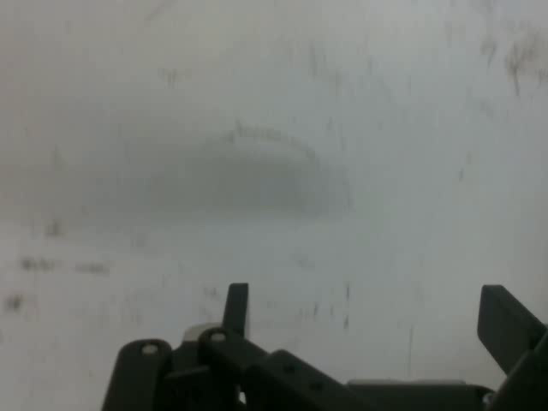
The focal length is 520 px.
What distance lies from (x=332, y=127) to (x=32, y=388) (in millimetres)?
230

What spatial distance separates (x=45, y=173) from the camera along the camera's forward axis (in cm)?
30.1

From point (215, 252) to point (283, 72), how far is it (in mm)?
117

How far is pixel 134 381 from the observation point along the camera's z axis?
0.109 m

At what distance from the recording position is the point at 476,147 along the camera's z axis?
32.3cm

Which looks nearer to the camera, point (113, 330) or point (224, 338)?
point (224, 338)

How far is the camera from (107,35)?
0.308m

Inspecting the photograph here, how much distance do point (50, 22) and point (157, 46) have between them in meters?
0.062

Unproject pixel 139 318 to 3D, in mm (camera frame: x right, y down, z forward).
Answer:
(-78, 66, 301)

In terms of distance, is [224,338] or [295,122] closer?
[224,338]

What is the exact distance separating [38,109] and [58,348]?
0.452ft

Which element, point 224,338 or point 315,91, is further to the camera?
point 315,91

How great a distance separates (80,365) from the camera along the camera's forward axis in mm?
298

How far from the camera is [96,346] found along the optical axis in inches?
11.76

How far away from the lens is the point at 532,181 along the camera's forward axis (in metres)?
0.325

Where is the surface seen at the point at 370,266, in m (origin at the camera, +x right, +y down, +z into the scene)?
(0.058, 0.038, 0.315)

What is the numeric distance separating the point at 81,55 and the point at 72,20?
0.021 m

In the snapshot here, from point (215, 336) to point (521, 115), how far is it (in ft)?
0.899

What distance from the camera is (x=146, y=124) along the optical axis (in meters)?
0.307

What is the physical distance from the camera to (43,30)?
0.305 metres

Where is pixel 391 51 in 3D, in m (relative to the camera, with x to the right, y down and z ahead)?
(0.072, -0.095, 0.322)
